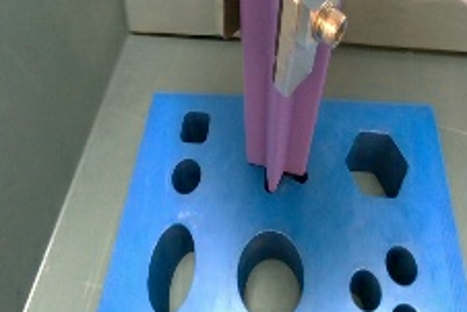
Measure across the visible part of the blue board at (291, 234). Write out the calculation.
True size ≈ 22.3 cm
Edge pixels: (118, 234), (455, 234)
Apparent size = 455 - 118 = 337 px
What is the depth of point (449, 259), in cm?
19.7
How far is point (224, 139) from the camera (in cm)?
25.1
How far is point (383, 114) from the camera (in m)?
0.247
